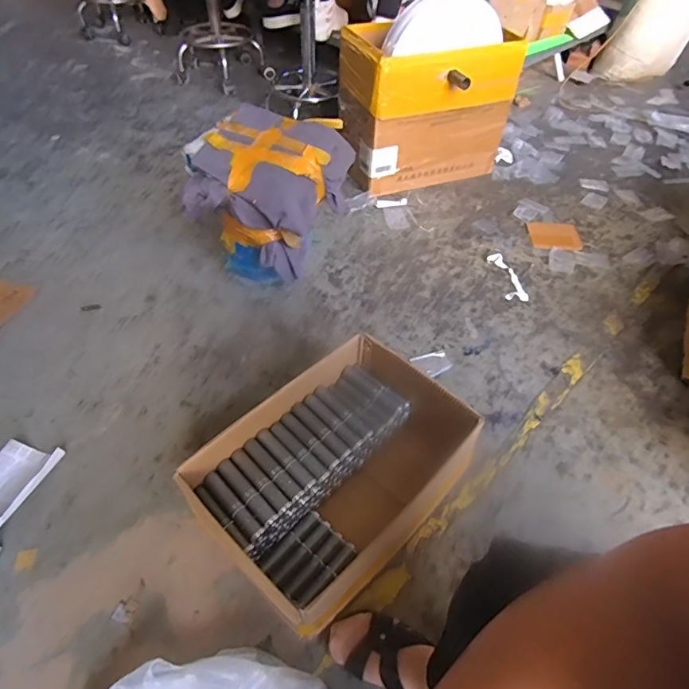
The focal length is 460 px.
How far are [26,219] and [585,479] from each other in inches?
59.60

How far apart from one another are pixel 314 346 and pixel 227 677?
23.90 inches

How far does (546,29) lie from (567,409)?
1.69m

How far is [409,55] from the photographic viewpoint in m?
1.20

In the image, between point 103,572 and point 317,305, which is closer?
point 103,572

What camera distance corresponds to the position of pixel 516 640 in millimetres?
224

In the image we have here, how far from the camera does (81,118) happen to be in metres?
1.68

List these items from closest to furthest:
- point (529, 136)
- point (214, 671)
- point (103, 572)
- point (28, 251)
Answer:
point (214, 671), point (103, 572), point (28, 251), point (529, 136)

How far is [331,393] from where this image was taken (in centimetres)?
83.5

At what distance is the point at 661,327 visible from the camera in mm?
1099

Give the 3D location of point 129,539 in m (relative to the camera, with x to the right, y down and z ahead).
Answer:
(-0.346, 0.314, 0.737)

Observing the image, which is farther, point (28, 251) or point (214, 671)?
point (28, 251)

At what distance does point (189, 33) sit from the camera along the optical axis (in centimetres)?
186.2

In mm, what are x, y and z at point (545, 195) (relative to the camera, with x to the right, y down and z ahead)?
(642, -477, 1463)

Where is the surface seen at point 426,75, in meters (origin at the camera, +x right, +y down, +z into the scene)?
(0.216, -0.714, 1.214)

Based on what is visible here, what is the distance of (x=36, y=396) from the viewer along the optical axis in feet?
3.02

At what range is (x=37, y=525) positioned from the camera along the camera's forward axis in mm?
746

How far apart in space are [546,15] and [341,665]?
2.21m

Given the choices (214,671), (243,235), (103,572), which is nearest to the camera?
(214,671)

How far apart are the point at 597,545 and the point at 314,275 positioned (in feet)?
2.67

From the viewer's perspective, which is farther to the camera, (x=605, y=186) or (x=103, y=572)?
(x=605, y=186)

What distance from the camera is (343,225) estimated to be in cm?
130.0

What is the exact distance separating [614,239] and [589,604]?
1.34m
